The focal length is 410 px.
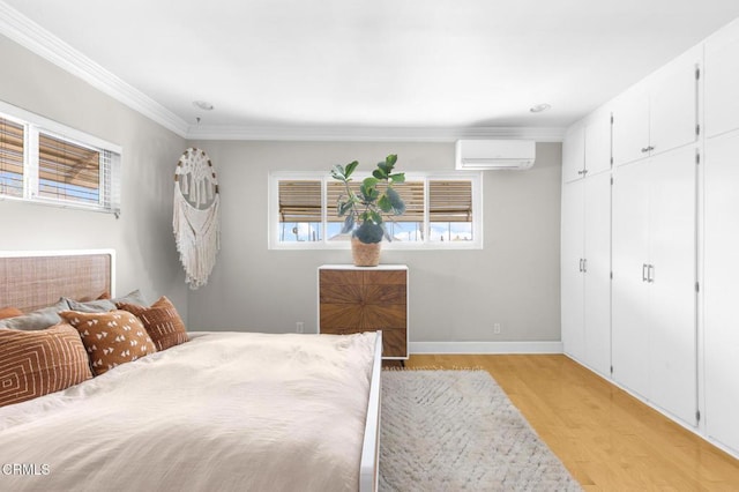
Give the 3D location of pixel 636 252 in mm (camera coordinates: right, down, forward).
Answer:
(2115, 50, 3270)

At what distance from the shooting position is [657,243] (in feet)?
9.89

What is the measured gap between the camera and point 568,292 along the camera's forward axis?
14.7 ft

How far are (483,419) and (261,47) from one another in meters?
2.91

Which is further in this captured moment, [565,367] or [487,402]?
[565,367]

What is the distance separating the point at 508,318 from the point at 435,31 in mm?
3259

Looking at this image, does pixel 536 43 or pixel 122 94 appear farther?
pixel 122 94

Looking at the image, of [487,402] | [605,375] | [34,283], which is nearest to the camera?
[34,283]

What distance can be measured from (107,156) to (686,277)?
4.34 meters

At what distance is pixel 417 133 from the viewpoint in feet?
15.1

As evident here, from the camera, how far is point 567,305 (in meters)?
4.52

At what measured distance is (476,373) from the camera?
386 centimetres

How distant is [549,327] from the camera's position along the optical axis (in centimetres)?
467

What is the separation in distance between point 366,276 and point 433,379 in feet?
3.78

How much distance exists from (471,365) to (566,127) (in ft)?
9.09

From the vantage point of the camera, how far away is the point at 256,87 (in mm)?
3396

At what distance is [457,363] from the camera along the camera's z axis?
13.9 feet

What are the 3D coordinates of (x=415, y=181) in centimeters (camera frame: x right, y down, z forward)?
(53, -74, 479)

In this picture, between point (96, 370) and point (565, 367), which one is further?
point (565, 367)

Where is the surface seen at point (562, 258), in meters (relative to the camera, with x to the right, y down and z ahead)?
(2.17, 0.14, 4.63)

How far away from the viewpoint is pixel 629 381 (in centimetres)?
336

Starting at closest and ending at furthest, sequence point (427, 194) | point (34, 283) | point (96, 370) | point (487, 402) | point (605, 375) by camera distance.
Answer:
point (96, 370) < point (34, 283) < point (487, 402) < point (605, 375) < point (427, 194)

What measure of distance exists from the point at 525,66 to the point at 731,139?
4.30ft
